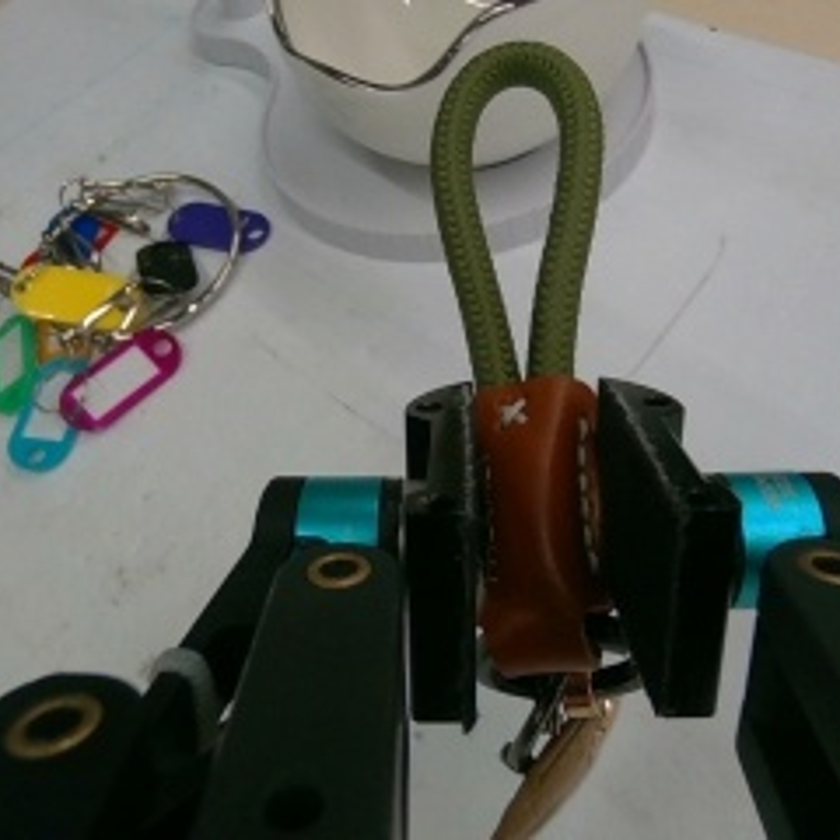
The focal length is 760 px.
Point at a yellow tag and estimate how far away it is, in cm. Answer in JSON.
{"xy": [68, 295], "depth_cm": 29.1}
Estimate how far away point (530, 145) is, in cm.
27.4
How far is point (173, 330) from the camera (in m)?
0.294
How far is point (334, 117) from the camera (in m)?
0.268
